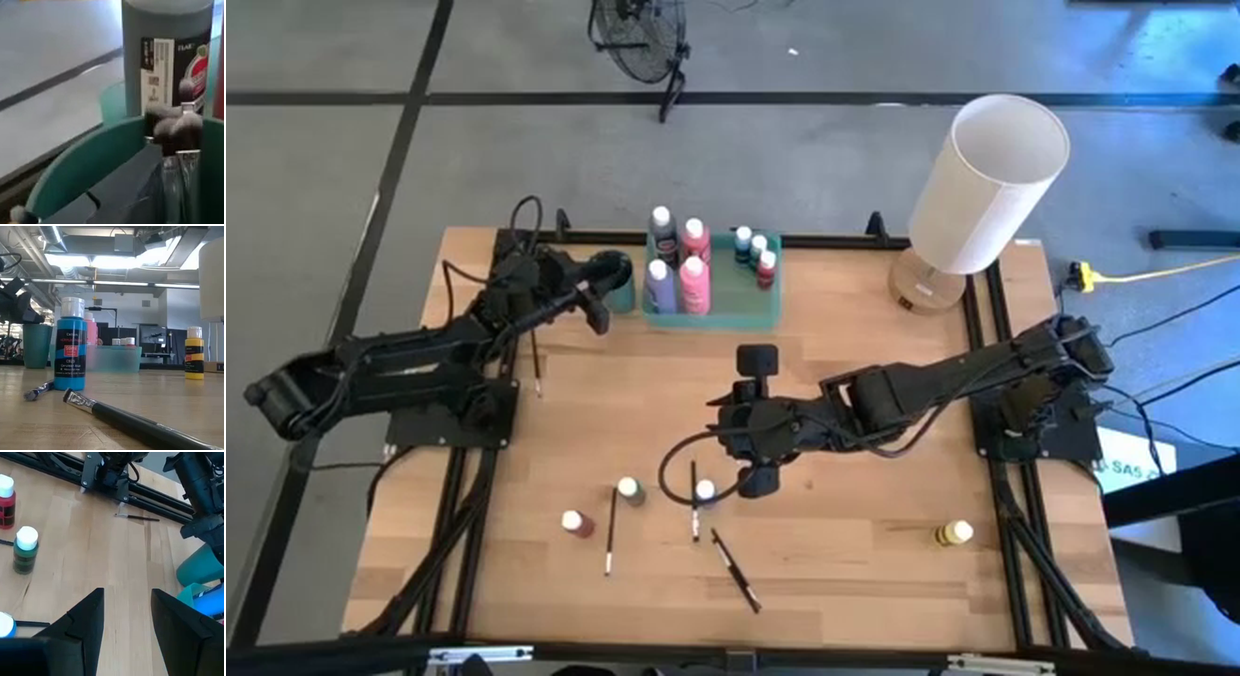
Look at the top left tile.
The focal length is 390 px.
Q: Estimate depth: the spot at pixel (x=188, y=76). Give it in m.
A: It's roughly 0.21 metres from the lens.
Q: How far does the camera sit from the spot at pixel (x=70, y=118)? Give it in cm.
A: Close to 166 centimetres.
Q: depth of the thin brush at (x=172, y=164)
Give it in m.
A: Approximately 0.13 metres.
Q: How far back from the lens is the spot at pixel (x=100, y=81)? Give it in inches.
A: Depth: 74 inches.
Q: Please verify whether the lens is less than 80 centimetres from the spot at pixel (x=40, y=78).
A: No.
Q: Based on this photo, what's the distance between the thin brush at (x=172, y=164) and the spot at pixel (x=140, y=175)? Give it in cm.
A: approx 4 centimetres
